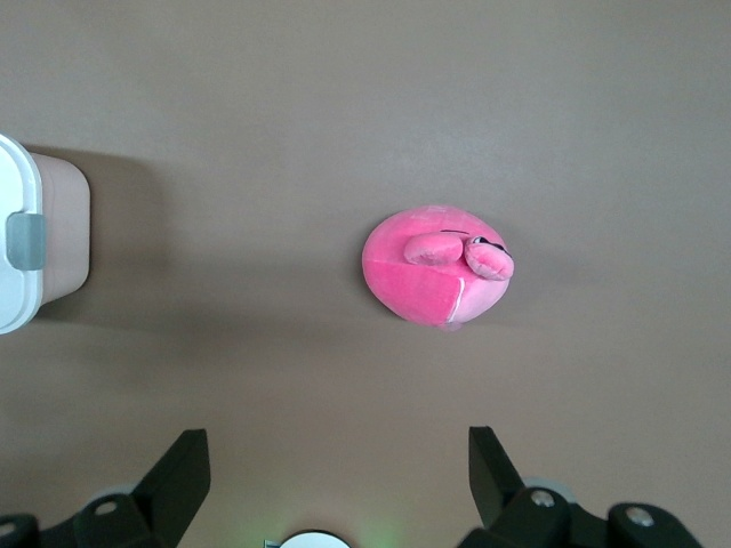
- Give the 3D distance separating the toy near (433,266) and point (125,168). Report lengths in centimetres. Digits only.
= 46.6
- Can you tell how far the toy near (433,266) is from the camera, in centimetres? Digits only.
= 49.6
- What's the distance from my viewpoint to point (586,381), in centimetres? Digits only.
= 66.2
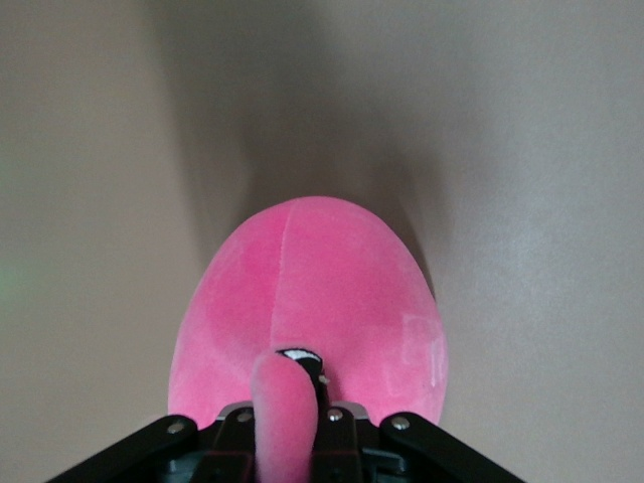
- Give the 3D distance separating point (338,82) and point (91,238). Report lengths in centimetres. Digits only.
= 25.9
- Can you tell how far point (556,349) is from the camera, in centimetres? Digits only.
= 24.9
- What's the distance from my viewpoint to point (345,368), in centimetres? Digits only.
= 16.1
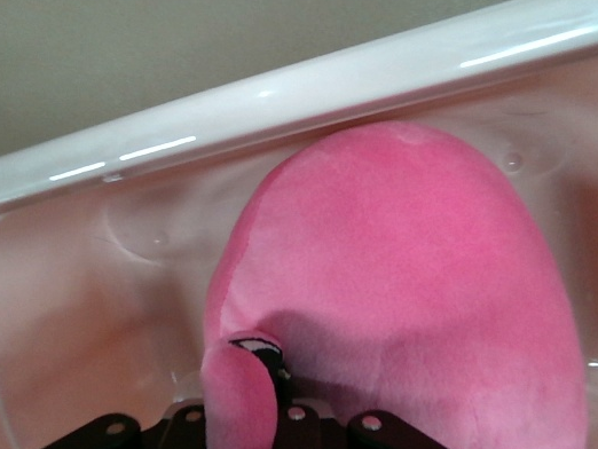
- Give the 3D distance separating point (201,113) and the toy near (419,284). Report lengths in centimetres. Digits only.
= 8.8
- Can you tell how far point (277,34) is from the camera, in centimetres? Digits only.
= 22.9
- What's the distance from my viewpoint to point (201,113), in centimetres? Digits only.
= 10.2
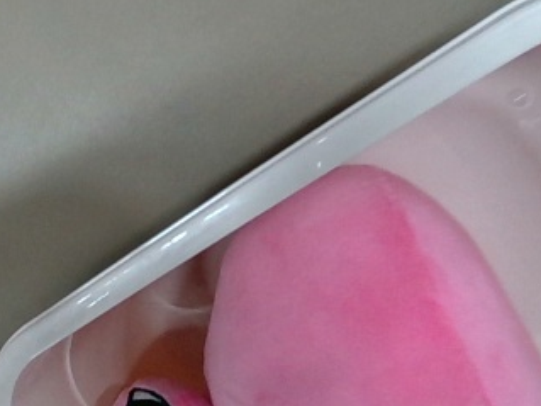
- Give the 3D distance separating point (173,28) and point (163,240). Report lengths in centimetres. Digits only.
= 15.8
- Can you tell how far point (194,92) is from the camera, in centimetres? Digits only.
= 35.9
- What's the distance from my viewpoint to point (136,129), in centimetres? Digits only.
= 37.2
